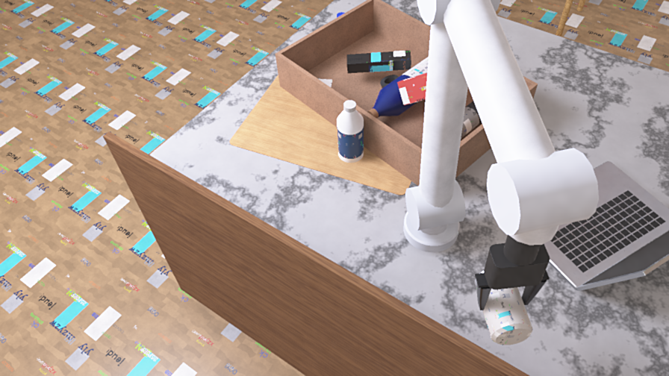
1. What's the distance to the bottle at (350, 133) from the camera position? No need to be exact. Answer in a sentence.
In this image, the depth of the bottle at (350, 133) is roughly 5 feet.
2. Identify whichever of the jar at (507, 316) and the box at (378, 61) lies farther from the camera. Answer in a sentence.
Between the box at (378, 61) and the jar at (507, 316), the one that lies farther from the camera is the box.
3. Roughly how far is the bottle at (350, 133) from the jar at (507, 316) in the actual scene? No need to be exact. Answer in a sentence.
Taking depth into account, the bottle at (350, 133) and the jar at (507, 316) are 2 feet apart.
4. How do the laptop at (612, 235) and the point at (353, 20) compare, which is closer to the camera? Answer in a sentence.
Comparing the laptop at (612, 235) with the point at (353, 20), the nearer to the camera is the laptop at (612, 235).
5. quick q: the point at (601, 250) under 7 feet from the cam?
Yes.
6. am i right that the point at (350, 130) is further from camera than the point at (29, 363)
No.
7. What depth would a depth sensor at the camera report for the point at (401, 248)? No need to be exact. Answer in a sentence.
From the lens, the point at (401, 248) is about 4 feet away.
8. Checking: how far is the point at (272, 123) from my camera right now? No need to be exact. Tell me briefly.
The point at (272, 123) sits 5 feet from the camera.
